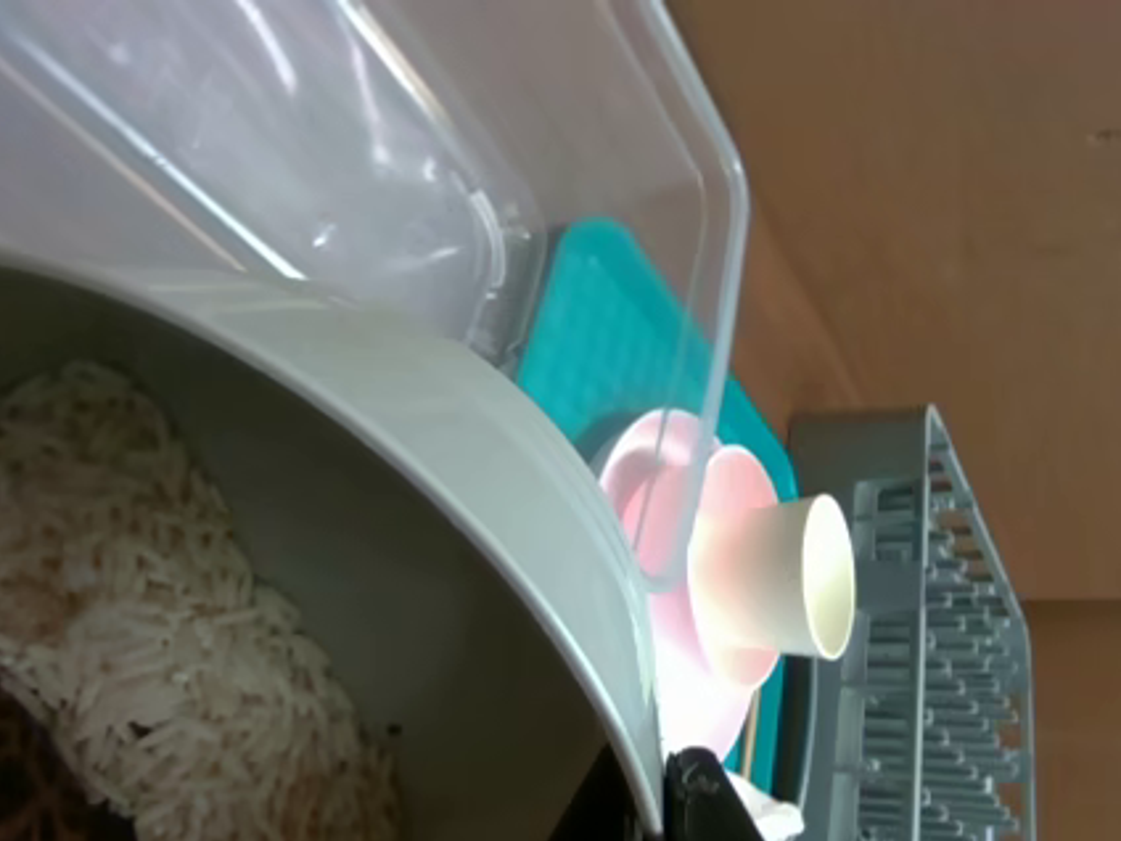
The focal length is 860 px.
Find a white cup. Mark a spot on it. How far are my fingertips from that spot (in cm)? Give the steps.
Where the fingertips would meet: at (649, 782), depth ≈ 9.5 cm
White cup: at (770, 569), depth ≈ 38.4 cm
Forward = object depth - fingertip depth = 38.4 - 9.5 = 28.9 cm
Right of the fingertips ≈ 5.1 cm
Down from the fingertips ≈ 0.7 cm
Straight-line distance = √(forward² + right² + down²) = √(28.9² + 5.1² + 0.7²) = 29.4 cm
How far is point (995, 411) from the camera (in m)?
0.808
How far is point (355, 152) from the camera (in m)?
0.299
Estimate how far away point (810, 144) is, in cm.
60.1
